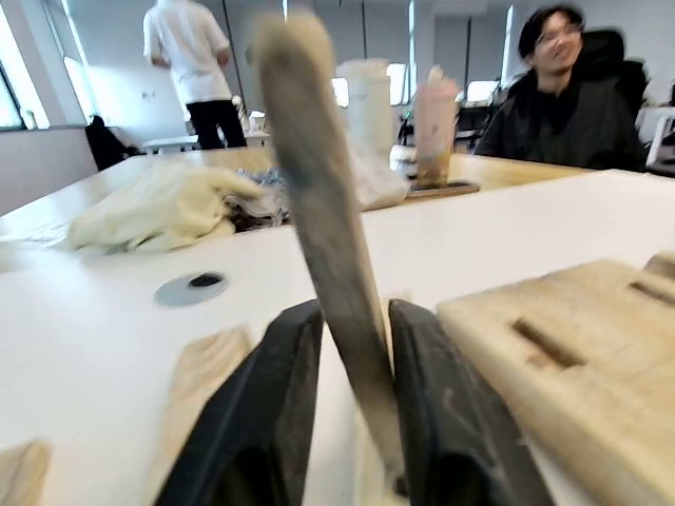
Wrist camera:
Is the bar at (322,211) nearer than 6 in to the camera or not? Reply YES or NO. Answer: YES
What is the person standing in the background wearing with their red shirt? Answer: The shirt is white, not red, worn with black trousers.
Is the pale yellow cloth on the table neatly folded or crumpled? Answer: Crumpled in a heap
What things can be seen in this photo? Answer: Black gripper fingers, pieces of wood, a white table, a pale yellow cloth, bottle-like containers and two people.
